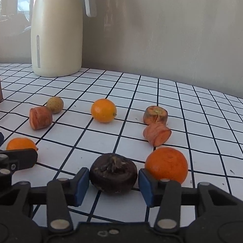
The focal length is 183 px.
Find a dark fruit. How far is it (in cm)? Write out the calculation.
Position in the image: (113, 173)
Endpoints: (105, 193), (121, 155)
Apparent size = sqrt((121 - 105)^2 + (193 - 155)^2) = 41 px
Physical size ≈ 3.4 cm
Depth = focal length * physical size / apparent size = 183 * 3.4 / 41 = 15.2 cm
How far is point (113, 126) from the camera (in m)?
0.253
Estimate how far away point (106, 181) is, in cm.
13.8
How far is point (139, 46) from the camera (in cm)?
45.1
